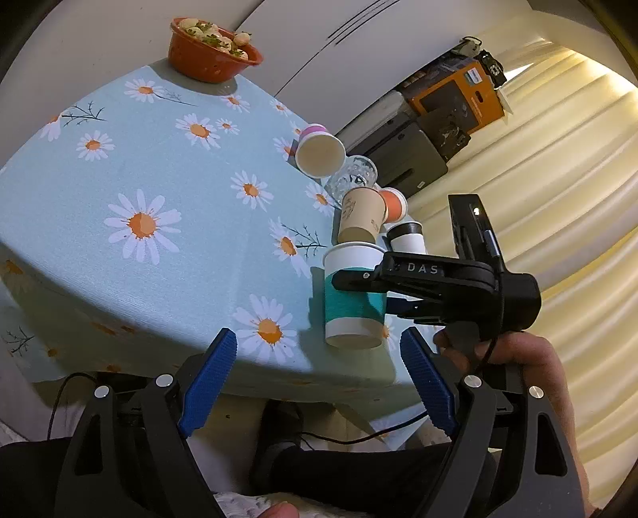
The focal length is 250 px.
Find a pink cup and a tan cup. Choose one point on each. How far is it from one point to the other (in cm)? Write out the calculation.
Pink cup: at (319, 155), depth ≈ 34.4 cm
Tan cup: at (364, 205), depth ≈ 32.8 cm
Difference in the image plane ≈ 10.3 cm
Depth difference = 34.4 - 32.8 = 1.6 cm
Total distance = sqrt(difference in the image plane^2 + depth difference^2) = sqrt(10.3^2 + 1.6^2) = 10.4 cm
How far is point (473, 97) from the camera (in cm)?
97.8
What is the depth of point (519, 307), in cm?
12.8
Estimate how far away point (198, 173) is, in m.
0.210
